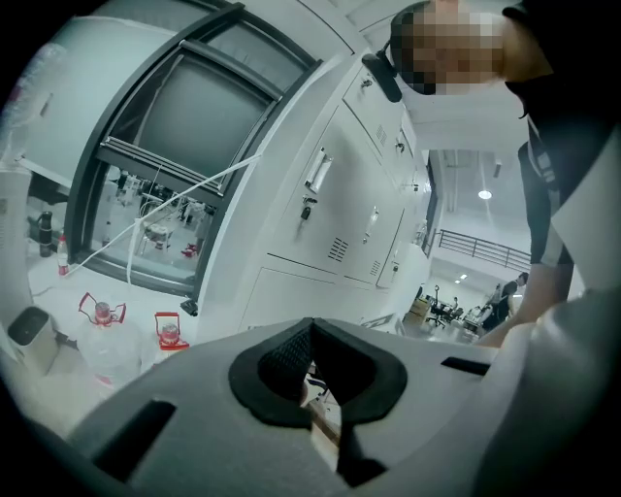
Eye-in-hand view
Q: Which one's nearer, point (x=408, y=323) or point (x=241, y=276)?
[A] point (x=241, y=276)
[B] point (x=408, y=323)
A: A
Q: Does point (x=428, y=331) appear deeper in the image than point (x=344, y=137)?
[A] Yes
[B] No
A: A
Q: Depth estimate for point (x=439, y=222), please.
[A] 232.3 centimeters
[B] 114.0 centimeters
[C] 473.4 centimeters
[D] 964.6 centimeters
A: C
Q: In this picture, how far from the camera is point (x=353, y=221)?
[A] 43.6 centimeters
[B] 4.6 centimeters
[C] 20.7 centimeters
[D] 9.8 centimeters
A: A
